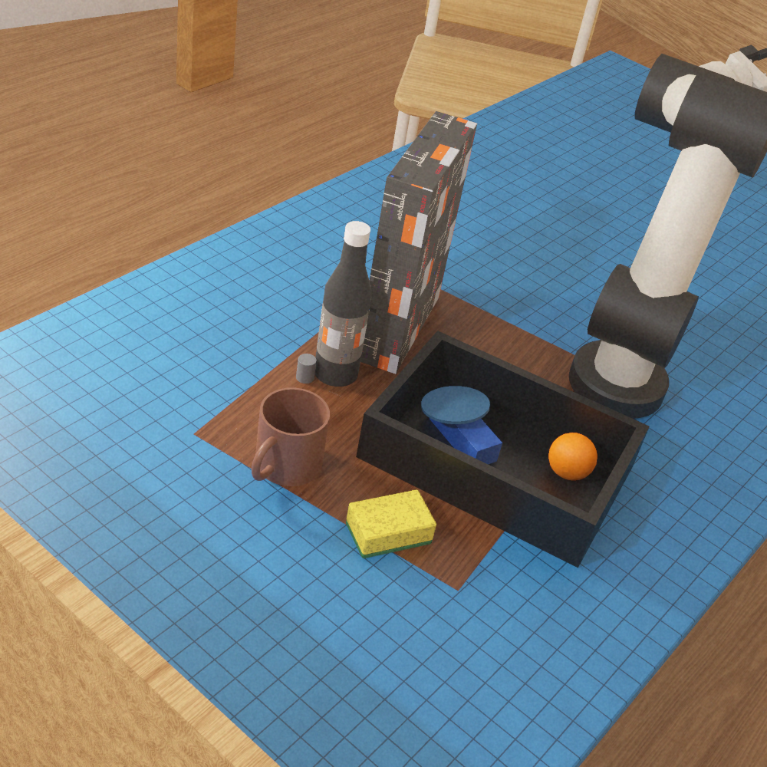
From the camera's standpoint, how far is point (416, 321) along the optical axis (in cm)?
150.8

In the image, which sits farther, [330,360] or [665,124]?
[665,124]

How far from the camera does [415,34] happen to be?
390.2 cm

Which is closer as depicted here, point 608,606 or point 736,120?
point 608,606

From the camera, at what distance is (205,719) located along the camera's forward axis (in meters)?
0.706

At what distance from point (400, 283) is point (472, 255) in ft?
1.196

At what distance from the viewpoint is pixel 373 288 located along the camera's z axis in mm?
1417

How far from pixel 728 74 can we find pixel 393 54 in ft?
7.493

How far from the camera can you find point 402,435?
51.26 inches

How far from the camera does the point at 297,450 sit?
127.1cm

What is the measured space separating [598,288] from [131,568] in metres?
0.879

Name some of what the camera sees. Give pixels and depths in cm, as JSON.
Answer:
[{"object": "coaster", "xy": [455, 405], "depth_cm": 138.5}, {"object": "cylinder", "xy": [306, 368], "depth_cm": 143.3}]

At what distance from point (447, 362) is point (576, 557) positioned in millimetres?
326

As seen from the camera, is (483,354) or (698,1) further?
(698,1)

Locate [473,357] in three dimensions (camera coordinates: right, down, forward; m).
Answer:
(0.117, -0.034, 1.431)

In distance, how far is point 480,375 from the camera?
1.442 meters

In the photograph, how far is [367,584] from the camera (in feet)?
3.993

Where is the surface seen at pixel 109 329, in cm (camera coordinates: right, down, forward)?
(-36.8, -7.3, 147.6)
